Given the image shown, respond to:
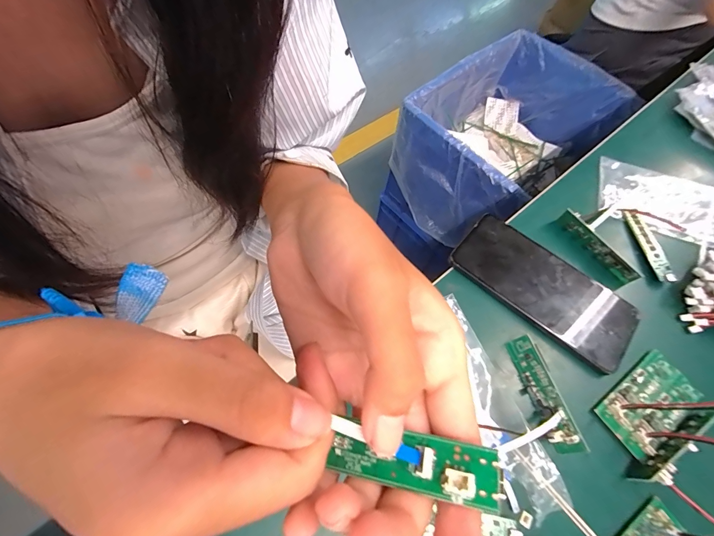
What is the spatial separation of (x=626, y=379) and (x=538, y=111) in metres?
0.73

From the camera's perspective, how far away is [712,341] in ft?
0.92

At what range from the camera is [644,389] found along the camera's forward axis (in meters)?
0.26

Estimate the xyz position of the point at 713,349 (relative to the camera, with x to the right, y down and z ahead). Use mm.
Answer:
(295, 68, 276)

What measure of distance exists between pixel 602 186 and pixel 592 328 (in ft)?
0.56

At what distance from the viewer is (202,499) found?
8.1 centimetres

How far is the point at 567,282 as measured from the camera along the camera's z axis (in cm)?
29.2

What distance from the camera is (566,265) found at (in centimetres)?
29.8

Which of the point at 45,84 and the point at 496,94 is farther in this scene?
the point at 496,94

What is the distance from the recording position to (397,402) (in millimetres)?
99

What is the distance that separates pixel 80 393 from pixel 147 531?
0.121 feet

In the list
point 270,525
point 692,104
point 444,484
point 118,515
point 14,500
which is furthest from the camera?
point 14,500

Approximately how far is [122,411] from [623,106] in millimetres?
888

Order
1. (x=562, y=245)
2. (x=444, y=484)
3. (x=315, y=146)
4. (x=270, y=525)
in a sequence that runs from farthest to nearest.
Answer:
(x=562, y=245) → (x=315, y=146) → (x=270, y=525) → (x=444, y=484)

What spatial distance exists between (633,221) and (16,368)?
0.45 meters

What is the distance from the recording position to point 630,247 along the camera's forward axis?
0.32m

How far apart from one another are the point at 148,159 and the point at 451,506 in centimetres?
25.5

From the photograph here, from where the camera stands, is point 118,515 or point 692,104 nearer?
point 118,515

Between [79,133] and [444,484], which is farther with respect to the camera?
[79,133]

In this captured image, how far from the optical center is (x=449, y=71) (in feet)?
2.12

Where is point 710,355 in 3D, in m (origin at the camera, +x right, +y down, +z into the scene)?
(0.290, 0.072, 0.273)

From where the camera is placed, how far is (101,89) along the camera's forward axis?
19.1cm

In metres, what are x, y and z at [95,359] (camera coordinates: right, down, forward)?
(-0.069, 0.024, 0.087)
